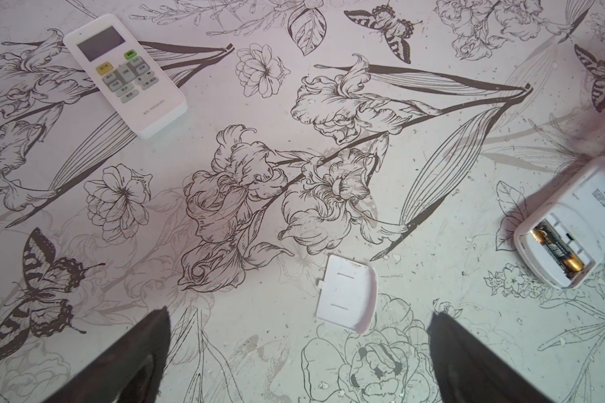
Compared with 0.8 inches, is the loose white cover at pixel (345, 299) wider?
(A) Yes
(B) No
A

what move in the camera's directions, left/right, up/down and forward/back, gets the loose white cover at pixel (345, 299) to where the black-and-gold battery at pixel (561, 250) is?
(A) 7 inches to the right, 1 inch down, 0 inches forward
(B) 7 inches to the left, 1 inch up, 0 inches forward
(C) 7 inches to the left, 1 inch down, 0 inches forward
(D) 7 inches to the right, 1 inch up, 0 inches forward
D

